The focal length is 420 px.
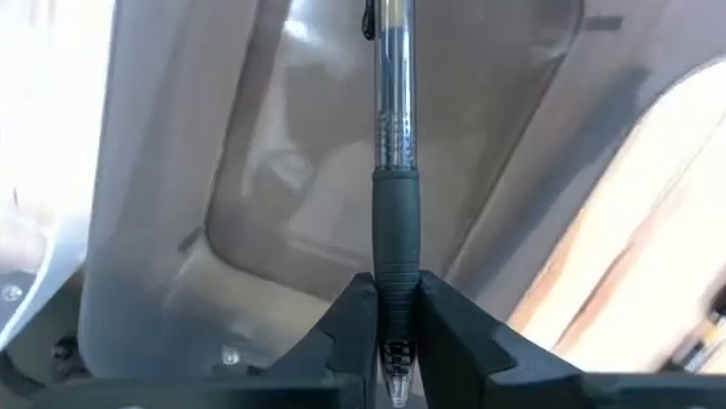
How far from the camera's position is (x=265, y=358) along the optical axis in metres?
0.22

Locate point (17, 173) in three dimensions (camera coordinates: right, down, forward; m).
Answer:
(-0.168, -0.015, 0.200)

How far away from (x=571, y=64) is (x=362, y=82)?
3.44 inches

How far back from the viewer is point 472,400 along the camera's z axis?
66 millimetres

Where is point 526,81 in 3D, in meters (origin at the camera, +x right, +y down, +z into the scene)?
(0.069, -0.052, 0.182)

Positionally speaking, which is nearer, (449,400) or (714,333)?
(449,400)

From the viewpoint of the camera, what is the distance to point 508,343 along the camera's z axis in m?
0.07

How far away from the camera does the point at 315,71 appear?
0.593 feet

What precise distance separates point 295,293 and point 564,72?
0.539ft

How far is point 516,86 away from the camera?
183 millimetres

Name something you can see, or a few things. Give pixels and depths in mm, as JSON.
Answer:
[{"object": "black pen", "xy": [392, 150], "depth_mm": 102}, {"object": "grey bin", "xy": [325, 175], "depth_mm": 198}]

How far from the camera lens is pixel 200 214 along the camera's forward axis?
8.16 inches

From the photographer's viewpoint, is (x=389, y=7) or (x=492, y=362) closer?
(x=492, y=362)

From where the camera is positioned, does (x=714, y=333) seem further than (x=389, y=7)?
Yes

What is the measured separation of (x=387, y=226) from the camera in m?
0.10

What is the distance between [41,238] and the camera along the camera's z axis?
0.21 metres

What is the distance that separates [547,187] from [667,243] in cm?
7.1

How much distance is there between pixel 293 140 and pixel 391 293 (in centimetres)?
11.5
